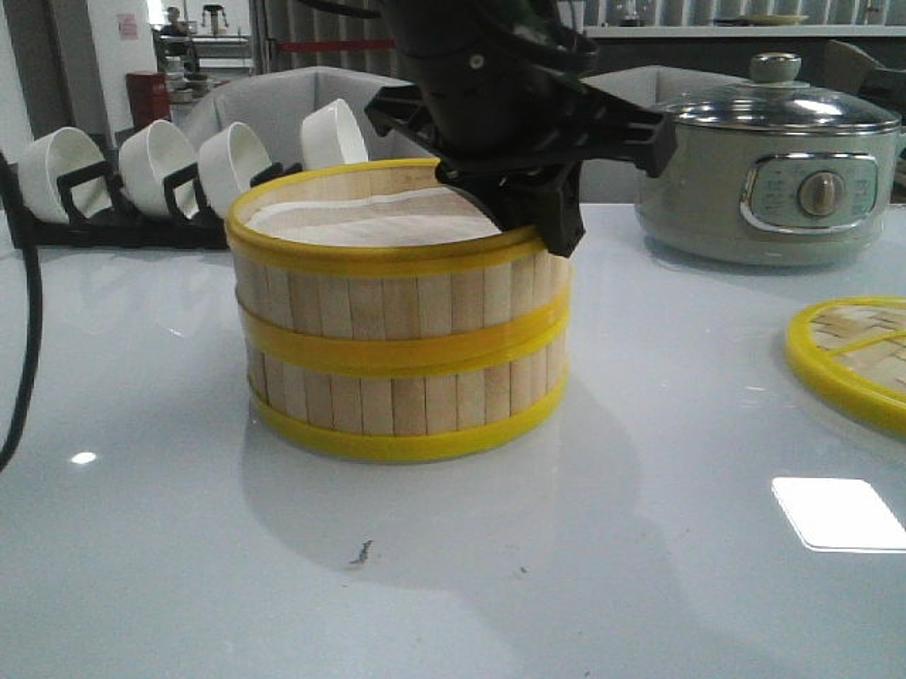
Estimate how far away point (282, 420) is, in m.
0.416
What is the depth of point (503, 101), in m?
0.288
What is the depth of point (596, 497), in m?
0.378
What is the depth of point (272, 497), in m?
0.379
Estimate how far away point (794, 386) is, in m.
0.478
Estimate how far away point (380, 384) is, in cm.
38.3
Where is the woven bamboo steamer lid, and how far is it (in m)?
(851, 350), 0.473 m
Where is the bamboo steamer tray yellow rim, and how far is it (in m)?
(391, 262), 0.351 m
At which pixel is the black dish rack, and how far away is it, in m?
(89, 200), 0.853 m
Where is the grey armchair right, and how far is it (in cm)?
(603, 181), 108.3 cm
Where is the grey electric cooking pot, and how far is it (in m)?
(773, 170), 0.628 m
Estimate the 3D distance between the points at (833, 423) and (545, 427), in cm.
18.3
